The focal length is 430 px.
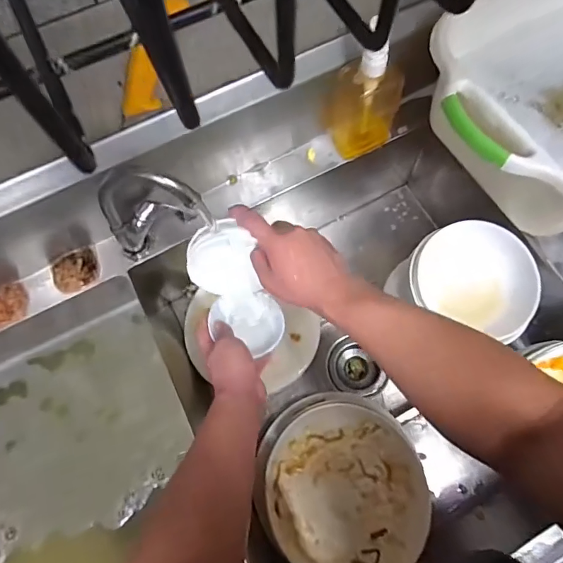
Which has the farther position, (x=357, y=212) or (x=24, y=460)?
(x=357, y=212)

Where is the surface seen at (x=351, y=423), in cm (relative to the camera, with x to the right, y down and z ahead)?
(10.7, 21.4, 66.5)

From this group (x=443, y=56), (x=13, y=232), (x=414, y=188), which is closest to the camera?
(x=443, y=56)

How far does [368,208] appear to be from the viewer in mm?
867

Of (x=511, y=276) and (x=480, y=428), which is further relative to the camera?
(x=511, y=276)

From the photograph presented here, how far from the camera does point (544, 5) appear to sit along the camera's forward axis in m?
0.626

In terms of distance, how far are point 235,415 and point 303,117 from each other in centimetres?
44.6

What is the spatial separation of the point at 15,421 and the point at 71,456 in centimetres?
10.5

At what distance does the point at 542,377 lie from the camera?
350 mm

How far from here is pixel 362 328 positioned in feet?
1.403

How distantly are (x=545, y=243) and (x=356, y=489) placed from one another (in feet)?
1.471

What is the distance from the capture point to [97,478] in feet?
2.148

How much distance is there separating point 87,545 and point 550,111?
88.9cm

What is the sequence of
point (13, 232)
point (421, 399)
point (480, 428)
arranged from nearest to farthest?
point (480, 428)
point (421, 399)
point (13, 232)

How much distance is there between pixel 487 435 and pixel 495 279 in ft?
1.230

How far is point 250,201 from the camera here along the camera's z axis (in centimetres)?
68.2

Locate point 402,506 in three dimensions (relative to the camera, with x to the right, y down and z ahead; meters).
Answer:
(0.169, 0.312, 0.617)

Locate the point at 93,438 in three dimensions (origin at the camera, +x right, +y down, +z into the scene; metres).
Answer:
(-0.285, 0.236, 0.672)

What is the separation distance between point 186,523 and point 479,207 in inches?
22.92

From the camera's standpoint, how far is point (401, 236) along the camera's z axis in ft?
2.801

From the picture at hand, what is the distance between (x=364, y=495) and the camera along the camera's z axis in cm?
63.6

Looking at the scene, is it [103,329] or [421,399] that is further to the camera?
[103,329]

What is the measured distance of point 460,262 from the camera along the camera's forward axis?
66.9cm
